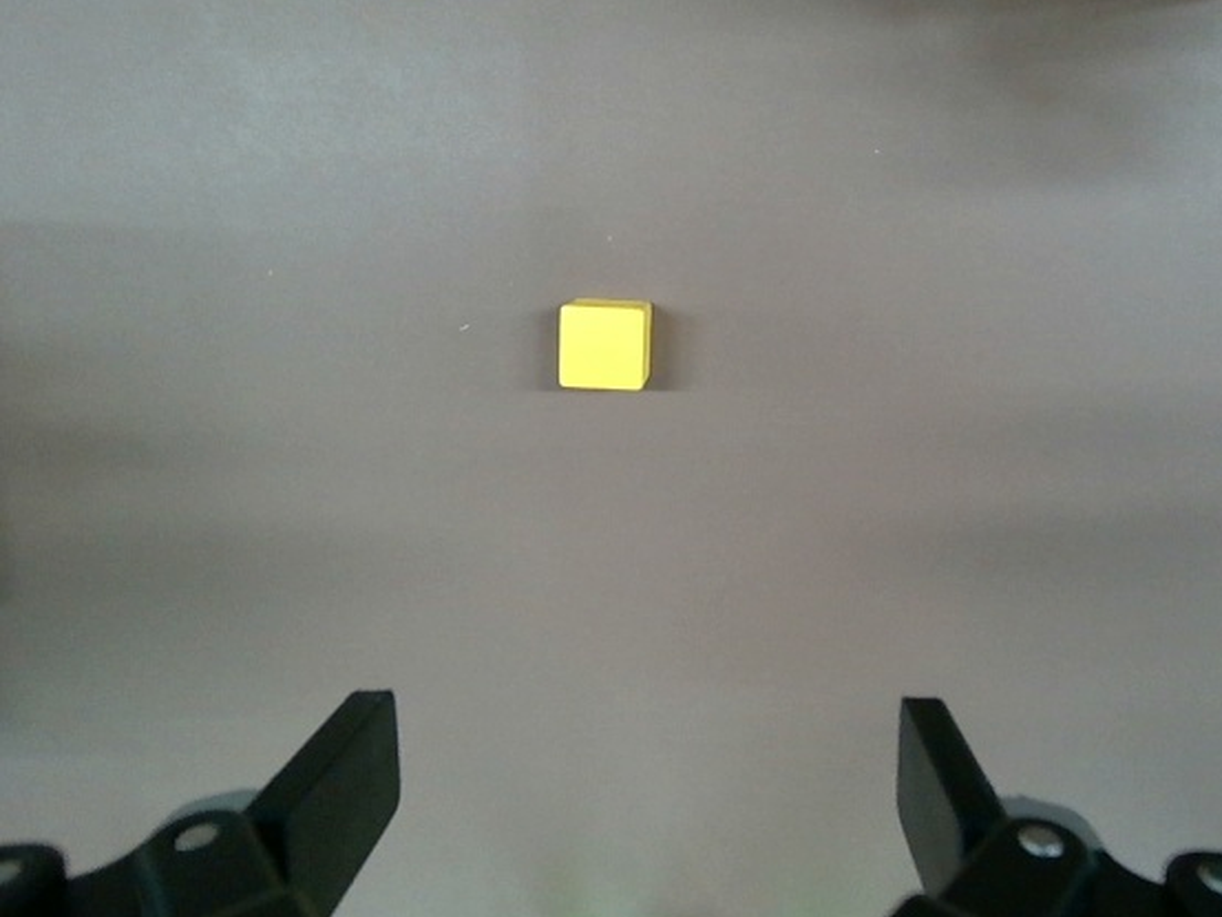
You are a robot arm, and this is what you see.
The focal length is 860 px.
Prompt: Check whether the width of the yellow block at 604,345 is under 9 centimetres.
Response: Yep

Prompt: Need depth of the yellow block at 604,345 from the camera.
Response: 51.1 centimetres

